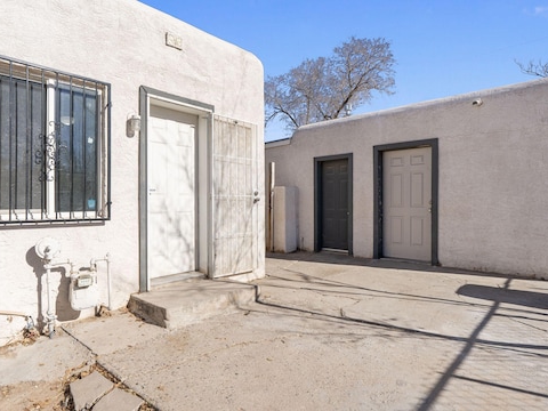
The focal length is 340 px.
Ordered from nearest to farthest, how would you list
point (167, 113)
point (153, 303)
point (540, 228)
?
point (153, 303), point (167, 113), point (540, 228)

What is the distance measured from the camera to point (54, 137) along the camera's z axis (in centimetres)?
295

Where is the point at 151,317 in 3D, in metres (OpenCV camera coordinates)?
(-1.17, 1.07, 3.18)

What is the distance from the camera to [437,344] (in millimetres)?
2913

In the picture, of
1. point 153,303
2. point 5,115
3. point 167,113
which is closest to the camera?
point 5,115

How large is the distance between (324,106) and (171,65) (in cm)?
1517

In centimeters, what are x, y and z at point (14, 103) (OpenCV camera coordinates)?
(-217, -85, 271)

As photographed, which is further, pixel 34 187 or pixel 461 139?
pixel 461 139

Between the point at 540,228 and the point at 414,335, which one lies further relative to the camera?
the point at 540,228

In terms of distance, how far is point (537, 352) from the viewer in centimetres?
280

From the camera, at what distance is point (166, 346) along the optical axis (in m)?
2.73

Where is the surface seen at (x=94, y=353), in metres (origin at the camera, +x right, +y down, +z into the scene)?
(-1.39, 1.14, 2.55)

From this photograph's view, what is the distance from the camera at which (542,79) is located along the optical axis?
17.4ft

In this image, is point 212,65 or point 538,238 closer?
point 212,65

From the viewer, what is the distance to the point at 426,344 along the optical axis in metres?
2.91

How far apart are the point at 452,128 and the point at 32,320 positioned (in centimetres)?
642

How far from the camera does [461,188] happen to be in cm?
592

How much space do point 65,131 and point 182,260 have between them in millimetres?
1993

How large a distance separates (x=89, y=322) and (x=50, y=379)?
34.2 inches

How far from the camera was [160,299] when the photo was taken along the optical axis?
3.34 m

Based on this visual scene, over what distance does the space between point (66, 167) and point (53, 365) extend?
1.68 meters

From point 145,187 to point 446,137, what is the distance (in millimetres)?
5075

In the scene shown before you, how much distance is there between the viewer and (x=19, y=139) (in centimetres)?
274
